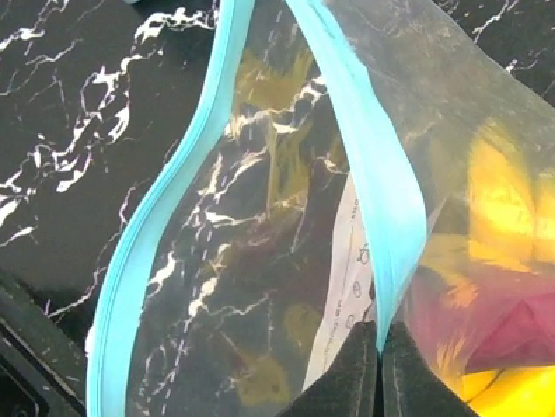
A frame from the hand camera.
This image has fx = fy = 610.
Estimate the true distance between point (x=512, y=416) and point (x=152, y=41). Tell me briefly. Straight line: 15 in.
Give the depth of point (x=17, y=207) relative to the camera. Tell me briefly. Around 19 in.
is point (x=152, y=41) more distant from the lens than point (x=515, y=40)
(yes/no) yes
